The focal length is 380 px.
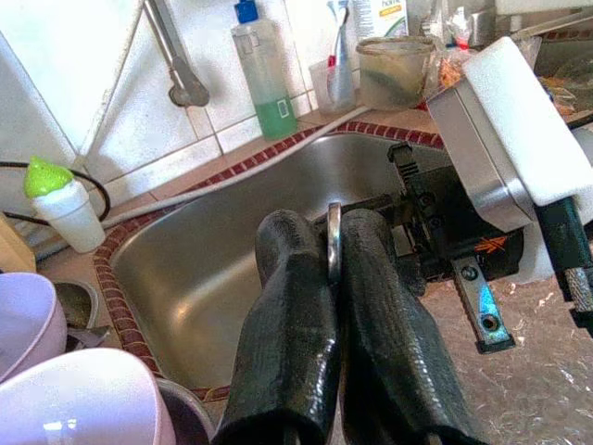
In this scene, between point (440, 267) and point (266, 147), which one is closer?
point (440, 267)

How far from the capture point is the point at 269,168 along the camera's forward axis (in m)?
0.561

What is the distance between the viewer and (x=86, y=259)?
0.432 m

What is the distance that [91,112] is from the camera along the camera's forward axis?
490 millimetres

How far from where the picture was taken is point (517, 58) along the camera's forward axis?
93mm

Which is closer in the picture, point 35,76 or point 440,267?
point 440,267

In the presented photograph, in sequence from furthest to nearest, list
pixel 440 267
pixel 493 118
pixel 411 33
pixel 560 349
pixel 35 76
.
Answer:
pixel 411 33, pixel 35 76, pixel 560 349, pixel 440 267, pixel 493 118

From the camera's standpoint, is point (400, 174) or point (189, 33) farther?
point (189, 33)

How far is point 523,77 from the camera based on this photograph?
93mm

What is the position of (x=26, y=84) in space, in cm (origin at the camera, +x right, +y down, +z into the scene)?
(-32.6, -16.4, 44.4)

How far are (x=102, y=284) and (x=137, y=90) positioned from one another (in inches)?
11.10

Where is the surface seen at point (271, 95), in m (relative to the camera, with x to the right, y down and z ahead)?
(-0.043, -0.197, 0.580)

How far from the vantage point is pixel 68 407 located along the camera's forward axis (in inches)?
7.63

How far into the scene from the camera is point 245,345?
0.061 metres

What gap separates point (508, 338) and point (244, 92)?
56.2 centimetres

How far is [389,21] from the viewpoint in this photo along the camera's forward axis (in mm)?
648

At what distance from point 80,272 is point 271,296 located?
424 millimetres

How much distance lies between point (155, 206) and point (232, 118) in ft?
0.675

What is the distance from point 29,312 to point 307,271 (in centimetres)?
30.6

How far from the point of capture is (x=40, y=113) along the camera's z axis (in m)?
0.459

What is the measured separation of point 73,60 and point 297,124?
1.111ft

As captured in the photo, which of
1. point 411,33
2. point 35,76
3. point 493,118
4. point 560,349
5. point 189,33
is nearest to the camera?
point 493,118

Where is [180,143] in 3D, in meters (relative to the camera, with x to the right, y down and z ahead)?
(-0.183, -0.121, 0.573)
